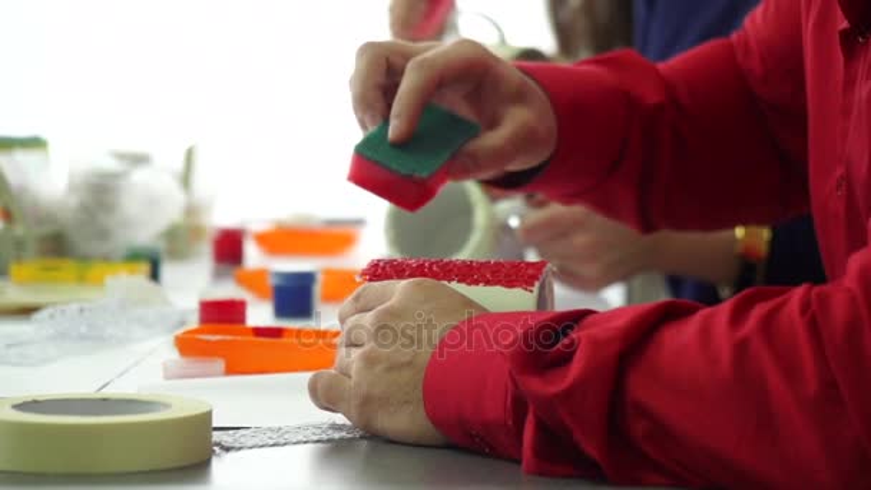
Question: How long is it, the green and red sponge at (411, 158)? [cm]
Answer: It's 9cm long.

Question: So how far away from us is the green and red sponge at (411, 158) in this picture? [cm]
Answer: It's 127cm away.

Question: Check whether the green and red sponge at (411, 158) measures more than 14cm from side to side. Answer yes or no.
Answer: No

